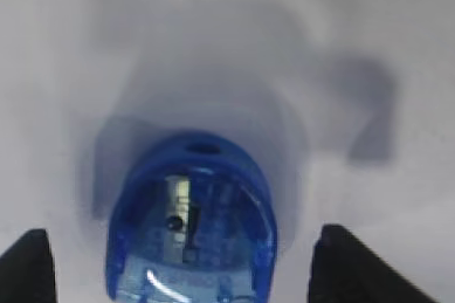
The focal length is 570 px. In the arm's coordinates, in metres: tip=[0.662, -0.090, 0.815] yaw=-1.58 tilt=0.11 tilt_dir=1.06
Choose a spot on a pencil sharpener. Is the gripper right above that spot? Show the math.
Pencil sharpener: at (192, 226)
Spot straight below the gripper: (179, 240)
Error right in the picture ≈ 0.003 m
Error up in the picture ≈ 0.003 m
Picture right, in the arm's axes = (cos(yaw), sin(yaw)) = (cos(-1.58), sin(-1.58)) = (-0.009, -1.000)
Picture up, in the arm's axes = (-sin(yaw), cos(yaw)) = (1.000, -0.009)
Move = error right · picture right + error up · picture up = 0.003 · (-0.009, -1.000) + 0.003 · (1.000, -0.009) = (0.003, -0.003) m
New position = tip + move = (0.662, -0.090) + (0.003, -0.003) = (0.665, -0.093) m
Distance to move = √(0.003² + (-0.003)²) = 0.004 m
Lined up (within 0.02 m)? 0.004 < 0.02, so yes
